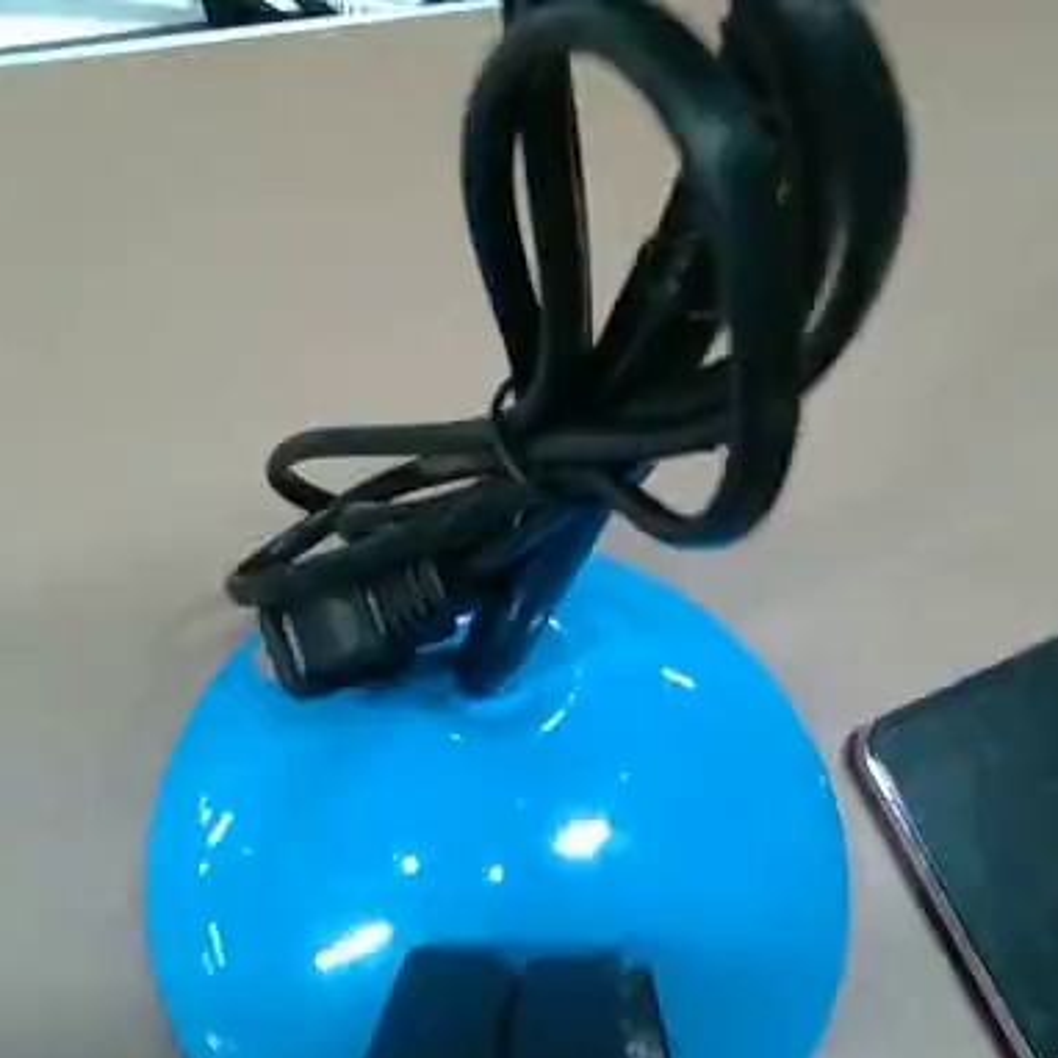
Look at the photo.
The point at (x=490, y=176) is 145 millimeters above the table.
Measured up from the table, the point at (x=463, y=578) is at 76 millimeters.
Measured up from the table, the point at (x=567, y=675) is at 17 millimeters.
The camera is 216 millimeters above the table.
